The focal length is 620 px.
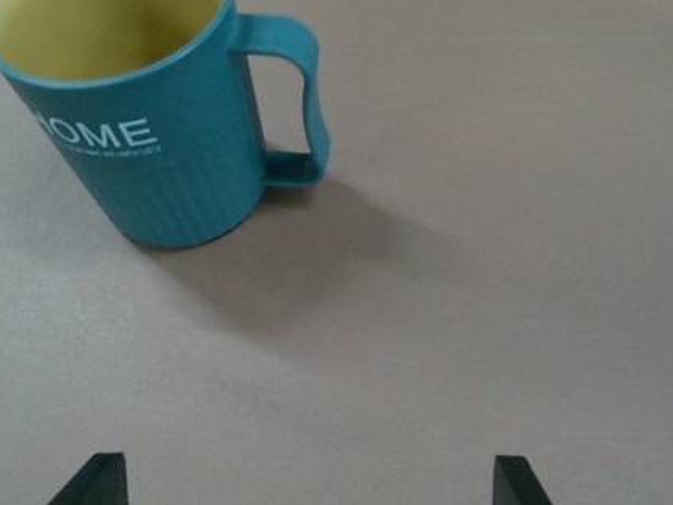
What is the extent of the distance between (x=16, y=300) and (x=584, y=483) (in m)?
0.23

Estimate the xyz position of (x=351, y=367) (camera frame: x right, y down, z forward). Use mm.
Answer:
(6, 43, 231)

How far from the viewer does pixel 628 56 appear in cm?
30.4

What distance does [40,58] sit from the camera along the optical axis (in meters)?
0.23

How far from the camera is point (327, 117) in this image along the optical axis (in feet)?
0.97

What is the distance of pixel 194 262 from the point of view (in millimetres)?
262

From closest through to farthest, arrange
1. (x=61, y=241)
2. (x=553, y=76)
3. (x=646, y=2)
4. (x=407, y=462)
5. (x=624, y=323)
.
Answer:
(x=407, y=462), (x=624, y=323), (x=61, y=241), (x=553, y=76), (x=646, y=2)

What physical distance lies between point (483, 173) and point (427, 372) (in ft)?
0.32

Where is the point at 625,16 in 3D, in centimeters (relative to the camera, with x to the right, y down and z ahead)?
(15.0, -12.2, 31.8)

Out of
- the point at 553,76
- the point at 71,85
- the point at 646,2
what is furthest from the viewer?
the point at 646,2

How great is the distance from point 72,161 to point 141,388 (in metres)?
0.09

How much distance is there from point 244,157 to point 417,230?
0.253ft

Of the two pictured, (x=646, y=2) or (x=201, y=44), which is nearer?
(x=201, y=44)

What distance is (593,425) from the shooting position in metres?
0.21

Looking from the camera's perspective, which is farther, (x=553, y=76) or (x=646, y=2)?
(x=646, y=2)

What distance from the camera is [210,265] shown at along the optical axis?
0.26m

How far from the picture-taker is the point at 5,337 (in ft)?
0.82

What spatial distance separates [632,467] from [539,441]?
3.1cm

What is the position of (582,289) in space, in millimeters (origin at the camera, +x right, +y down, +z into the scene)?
(96, 14, 241)

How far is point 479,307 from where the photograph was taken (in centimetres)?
24.0

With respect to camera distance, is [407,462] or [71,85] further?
[407,462]

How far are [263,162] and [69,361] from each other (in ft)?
0.36

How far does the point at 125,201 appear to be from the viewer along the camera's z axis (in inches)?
9.18
